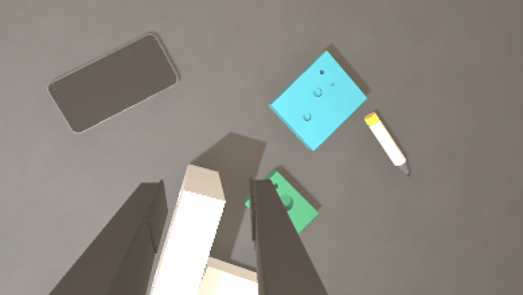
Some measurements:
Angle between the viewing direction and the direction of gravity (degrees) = 15 deg
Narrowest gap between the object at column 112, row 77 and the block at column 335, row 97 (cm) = 11.5 cm
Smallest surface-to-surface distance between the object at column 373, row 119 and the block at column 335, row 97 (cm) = 2.5 cm
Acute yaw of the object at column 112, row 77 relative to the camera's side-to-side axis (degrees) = 27 deg
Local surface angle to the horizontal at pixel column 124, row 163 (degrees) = 0 deg
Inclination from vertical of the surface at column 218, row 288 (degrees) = 90 deg
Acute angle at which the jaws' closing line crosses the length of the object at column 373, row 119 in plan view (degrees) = 54 deg
